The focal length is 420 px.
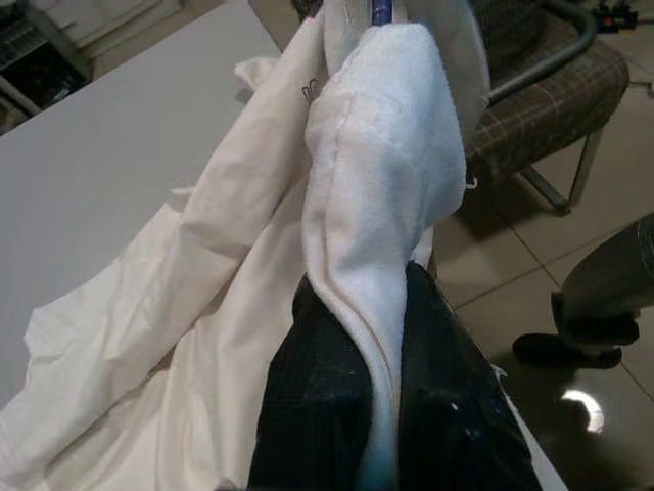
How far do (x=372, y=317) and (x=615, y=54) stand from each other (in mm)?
838

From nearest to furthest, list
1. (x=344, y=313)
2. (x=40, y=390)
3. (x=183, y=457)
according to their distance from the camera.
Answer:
(x=344, y=313)
(x=183, y=457)
(x=40, y=390)

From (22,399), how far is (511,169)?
759 millimetres

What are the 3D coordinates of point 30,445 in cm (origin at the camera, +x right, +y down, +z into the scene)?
(-19.6, 13.0, 26.7)

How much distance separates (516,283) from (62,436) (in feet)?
3.04

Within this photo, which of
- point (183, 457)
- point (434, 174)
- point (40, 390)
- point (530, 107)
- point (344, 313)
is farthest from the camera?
point (530, 107)

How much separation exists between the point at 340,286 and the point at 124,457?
0.27 m

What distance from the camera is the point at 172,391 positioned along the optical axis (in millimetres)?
259

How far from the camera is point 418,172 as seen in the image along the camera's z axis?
2.78 inches

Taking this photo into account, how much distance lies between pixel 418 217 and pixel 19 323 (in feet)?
1.38

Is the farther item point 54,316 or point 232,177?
point 54,316

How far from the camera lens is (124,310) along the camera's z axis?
1.023ft

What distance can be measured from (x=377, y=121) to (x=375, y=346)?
3.6cm

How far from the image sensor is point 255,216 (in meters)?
0.25

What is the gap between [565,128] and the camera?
27.55 inches

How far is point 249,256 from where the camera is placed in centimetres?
26.2

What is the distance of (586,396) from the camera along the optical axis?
2.697 feet

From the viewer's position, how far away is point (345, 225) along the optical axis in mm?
63

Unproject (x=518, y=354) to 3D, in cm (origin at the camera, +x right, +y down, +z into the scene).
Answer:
(40.5, 23.0, 87.0)

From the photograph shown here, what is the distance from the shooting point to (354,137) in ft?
0.21

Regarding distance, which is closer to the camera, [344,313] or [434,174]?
[344,313]

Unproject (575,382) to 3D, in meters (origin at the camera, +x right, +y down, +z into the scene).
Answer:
(0.509, 0.279, 0.837)

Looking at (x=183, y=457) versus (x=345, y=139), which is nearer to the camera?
(x=345, y=139)
